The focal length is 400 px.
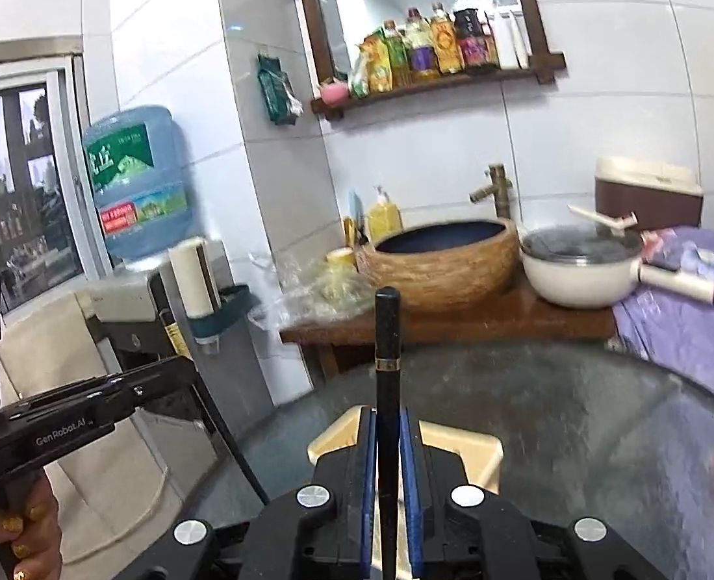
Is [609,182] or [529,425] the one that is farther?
[609,182]

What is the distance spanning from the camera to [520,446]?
1.472 feet

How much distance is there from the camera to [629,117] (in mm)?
870

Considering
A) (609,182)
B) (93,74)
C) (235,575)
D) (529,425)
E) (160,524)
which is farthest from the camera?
(160,524)

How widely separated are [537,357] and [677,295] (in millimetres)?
321

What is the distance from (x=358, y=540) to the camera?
66mm

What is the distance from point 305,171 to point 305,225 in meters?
0.171

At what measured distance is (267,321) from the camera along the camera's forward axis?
1.031 meters

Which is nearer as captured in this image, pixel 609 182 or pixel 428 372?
pixel 428 372

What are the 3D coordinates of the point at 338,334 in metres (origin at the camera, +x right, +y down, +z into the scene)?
(-0.044, 0.107, 0.953)

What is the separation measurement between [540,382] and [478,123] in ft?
2.669

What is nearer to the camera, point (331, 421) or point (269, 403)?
point (331, 421)

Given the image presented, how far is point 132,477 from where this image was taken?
40.31 inches

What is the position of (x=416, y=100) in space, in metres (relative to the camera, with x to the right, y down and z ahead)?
(0.171, -0.578, 1.112)

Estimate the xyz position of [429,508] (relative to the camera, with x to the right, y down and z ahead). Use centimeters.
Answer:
(1.5, 4.5, 7.3)

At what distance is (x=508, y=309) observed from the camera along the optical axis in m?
0.827

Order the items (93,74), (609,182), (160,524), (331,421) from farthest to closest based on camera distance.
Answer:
(160,524) > (93,74) > (609,182) > (331,421)

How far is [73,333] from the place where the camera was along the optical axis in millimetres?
930

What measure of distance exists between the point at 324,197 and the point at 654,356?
1.038 meters

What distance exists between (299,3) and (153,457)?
1.594 metres

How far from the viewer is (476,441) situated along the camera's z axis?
27.8 centimetres

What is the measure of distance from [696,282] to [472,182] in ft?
2.396

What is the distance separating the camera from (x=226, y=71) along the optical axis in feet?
2.865
